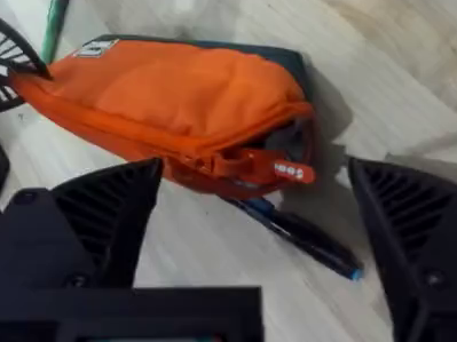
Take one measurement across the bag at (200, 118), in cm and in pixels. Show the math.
Physical size ≈ 17.6 cm
Opposite edges: (32, 105), (312, 127)
Size in pixels = √((312 − 32)² + (127 − 105)²) = 281 px
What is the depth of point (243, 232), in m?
0.298
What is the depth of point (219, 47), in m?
0.259
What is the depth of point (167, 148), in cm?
21.1
